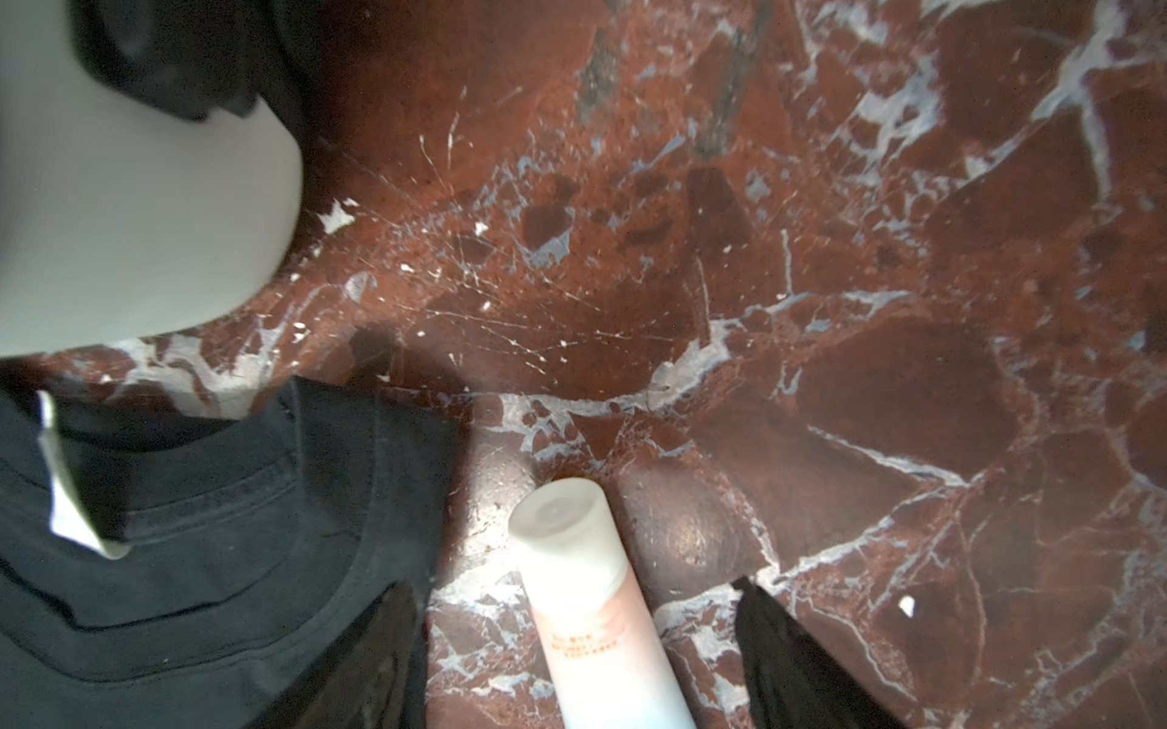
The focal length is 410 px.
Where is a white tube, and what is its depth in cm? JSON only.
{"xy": [613, 679], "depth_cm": 12.5}
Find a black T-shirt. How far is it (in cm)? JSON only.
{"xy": [273, 514], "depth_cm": 13.0}
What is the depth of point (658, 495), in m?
0.151
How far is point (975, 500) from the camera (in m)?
0.144
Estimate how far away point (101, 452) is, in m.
0.138
